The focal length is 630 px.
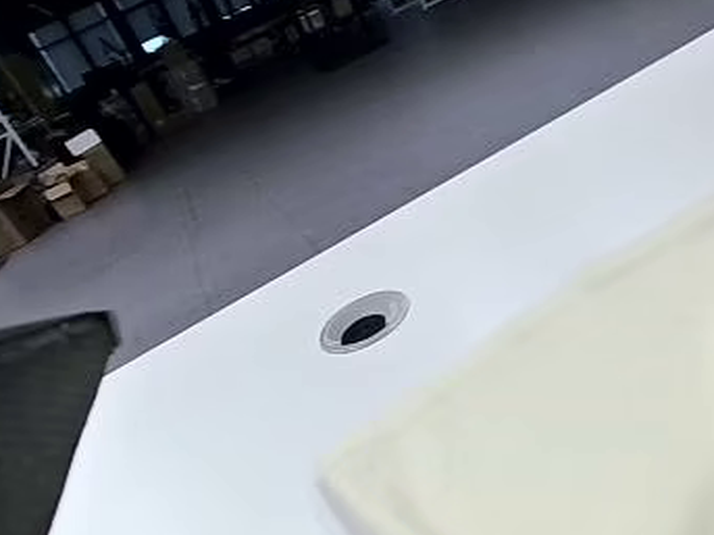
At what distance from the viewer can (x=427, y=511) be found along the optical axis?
0.263 m

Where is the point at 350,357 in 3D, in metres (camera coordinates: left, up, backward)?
(0.004, -0.060, -0.425)

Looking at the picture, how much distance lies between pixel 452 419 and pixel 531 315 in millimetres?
88

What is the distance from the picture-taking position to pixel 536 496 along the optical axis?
24.0 centimetres

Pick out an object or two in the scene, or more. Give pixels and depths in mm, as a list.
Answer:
- T-shirt (635,434): 242 mm

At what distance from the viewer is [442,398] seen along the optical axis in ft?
1.088

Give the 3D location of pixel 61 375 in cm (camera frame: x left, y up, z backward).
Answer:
(3.7, -1.4, -8.8)

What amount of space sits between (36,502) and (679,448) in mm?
220

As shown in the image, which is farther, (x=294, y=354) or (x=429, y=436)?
(x=294, y=354)

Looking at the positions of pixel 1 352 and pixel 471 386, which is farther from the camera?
pixel 471 386

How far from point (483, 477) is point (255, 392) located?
0.222m

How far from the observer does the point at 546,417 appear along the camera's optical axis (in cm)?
27.8

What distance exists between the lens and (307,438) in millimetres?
363

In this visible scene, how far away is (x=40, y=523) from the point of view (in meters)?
0.082

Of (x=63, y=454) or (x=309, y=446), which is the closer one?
(x=63, y=454)

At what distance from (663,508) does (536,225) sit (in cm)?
29.0

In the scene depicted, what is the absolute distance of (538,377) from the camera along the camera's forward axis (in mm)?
307

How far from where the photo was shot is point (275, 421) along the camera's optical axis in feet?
1.306
